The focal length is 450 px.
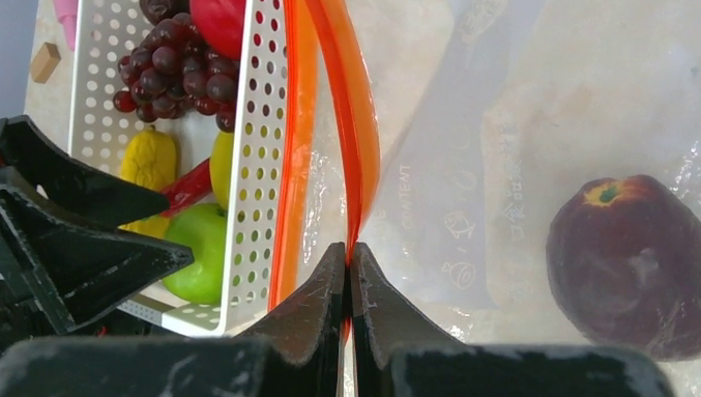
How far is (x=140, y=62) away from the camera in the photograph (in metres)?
0.372

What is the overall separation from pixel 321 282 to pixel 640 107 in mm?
229

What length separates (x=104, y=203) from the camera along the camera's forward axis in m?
0.353

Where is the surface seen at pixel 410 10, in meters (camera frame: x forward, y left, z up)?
(0.315, -0.043, 0.134)

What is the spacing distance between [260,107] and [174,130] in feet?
0.594

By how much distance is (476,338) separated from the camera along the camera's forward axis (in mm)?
295

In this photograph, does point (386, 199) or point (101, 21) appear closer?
point (386, 199)

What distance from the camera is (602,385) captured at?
0.031m

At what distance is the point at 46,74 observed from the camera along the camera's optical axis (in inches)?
22.65

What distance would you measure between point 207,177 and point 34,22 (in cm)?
47.7

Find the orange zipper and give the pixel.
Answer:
(337, 72)

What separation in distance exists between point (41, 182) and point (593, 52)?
0.380 m

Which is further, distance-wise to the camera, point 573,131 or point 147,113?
point 147,113

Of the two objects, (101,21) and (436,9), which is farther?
(101,21)

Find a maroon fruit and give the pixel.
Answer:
(635,266)

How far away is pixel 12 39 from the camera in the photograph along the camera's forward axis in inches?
24.60

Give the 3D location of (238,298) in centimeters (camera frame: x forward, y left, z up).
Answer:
(31.0, 7.7, -6.8)

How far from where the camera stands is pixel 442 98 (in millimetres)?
304

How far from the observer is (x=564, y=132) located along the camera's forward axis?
264 mm
